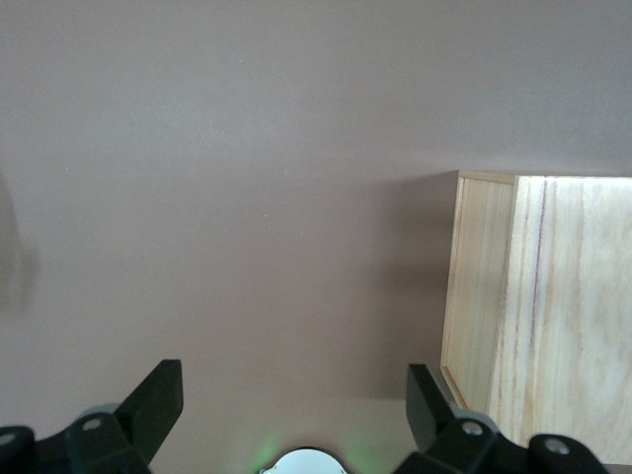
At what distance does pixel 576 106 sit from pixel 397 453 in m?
0.67

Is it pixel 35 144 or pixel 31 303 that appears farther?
pixel 31 303

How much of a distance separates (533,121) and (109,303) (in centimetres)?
77.5

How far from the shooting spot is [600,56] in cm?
56.4

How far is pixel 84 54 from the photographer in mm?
600

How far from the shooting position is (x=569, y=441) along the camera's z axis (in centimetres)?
10.7

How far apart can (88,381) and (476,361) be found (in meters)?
0.69

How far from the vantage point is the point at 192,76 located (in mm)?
599

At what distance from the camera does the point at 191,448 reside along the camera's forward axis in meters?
0.74

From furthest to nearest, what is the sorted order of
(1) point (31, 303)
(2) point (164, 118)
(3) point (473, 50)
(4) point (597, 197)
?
(1) point (31, 303), (2) point (164, 118), (3) point (473, 50), (4) point (597, 197)

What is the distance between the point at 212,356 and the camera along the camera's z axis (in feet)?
2.28

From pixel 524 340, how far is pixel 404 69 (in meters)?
0.42

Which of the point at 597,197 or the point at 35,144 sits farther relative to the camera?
the point at 35,144

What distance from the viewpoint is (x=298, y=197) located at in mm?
629

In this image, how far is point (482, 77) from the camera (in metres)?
0.58

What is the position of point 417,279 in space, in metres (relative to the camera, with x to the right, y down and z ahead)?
(0.165, 0.065, 0.646)

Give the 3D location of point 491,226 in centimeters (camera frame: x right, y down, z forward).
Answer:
(21.5, -1.8, 47.6)

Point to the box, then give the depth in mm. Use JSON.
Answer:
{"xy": [539, 315], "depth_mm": 429}
